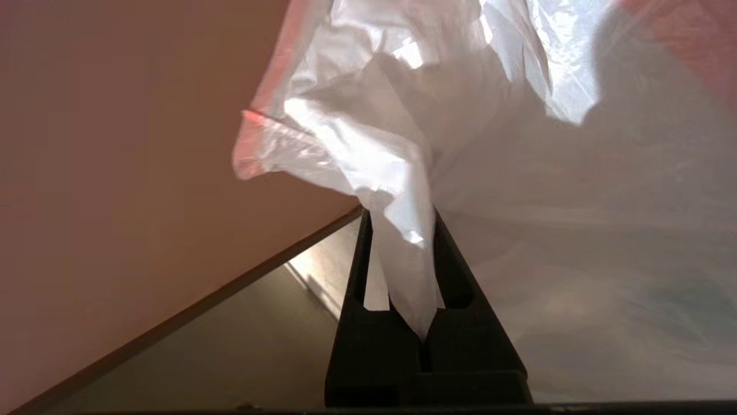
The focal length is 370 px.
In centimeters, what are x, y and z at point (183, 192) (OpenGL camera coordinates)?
(-24.5, 2.2, -49.1)

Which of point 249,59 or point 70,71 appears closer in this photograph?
point 70,71

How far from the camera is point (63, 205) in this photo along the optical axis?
1.318 ft

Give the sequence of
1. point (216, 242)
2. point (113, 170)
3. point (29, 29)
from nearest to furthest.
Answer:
1. point (29, 29)
2. point (113, 170)
3. point (216, 242)

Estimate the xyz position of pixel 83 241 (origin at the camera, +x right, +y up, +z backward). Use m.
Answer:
(-0.330, -0.039, -0.428)

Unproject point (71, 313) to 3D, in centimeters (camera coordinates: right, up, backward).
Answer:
(-35.6, -12.6, -44.3)

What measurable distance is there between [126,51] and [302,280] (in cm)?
103.2

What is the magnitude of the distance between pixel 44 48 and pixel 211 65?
0.16 metres

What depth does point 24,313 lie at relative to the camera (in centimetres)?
40.8

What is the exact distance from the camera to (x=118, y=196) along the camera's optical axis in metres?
0.44

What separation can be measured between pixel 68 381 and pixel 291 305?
79.3cm

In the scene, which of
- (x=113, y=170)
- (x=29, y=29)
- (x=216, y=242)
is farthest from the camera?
(x=216, y=242)

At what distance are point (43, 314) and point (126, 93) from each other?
270 millimetres

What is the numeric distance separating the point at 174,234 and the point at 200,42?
9.81 inches

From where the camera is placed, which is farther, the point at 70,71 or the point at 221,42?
the point at 221,42

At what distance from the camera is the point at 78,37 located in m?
0.37

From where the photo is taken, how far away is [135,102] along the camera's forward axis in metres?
0.42

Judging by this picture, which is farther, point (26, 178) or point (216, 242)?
point (216, 242)

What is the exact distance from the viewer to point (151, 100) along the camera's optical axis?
0.43 meters

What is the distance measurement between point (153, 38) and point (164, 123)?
0.309 ft

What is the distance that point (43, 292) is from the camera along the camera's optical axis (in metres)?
0.41

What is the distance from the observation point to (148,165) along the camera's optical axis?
45.1 cm

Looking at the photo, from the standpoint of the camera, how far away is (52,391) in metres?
0.45
